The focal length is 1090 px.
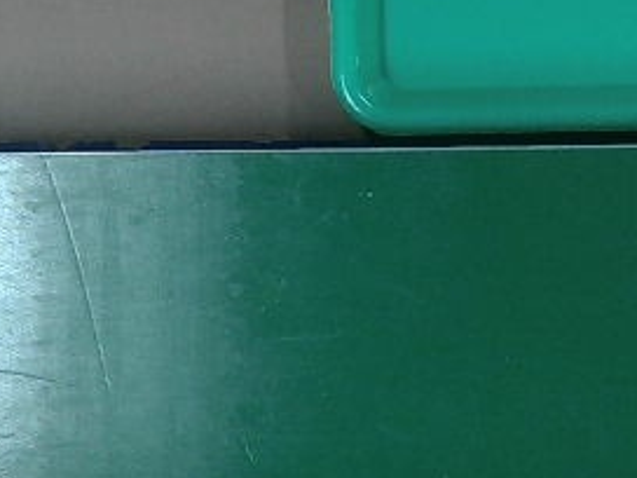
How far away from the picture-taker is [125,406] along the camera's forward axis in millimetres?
471

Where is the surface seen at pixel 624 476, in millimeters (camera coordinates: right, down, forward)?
(128, 100, 452)

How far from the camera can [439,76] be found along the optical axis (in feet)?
1.660

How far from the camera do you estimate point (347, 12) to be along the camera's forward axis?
1.596ft

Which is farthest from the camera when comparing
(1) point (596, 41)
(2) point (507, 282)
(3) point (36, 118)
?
(3) point (36, 118)

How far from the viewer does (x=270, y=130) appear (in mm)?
520

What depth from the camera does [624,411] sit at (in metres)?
0.449

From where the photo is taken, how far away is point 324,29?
20.17 inches

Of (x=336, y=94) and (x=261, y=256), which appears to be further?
(x=336, y=94)

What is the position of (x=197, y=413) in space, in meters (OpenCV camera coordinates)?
(-0.051, 0.074, 0.467)

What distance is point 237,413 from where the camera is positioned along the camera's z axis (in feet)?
1.527

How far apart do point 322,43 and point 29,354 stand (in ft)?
0.633

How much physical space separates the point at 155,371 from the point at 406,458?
0.368 ft

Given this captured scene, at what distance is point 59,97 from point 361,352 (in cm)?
19.6

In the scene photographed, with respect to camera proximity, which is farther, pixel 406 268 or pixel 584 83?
pixel 584 83

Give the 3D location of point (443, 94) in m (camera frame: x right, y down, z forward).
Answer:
(0.058, -0.067, 0.501)

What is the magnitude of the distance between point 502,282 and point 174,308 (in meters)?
0.138

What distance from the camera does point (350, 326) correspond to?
456 millimetres

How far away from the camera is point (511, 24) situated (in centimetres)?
50.0

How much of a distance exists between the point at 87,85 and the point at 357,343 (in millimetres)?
186

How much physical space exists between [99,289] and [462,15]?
0.674 feet

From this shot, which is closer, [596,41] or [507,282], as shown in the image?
[507,282]

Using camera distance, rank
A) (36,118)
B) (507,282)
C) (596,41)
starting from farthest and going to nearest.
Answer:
(36,118), (596,41), (507,282)
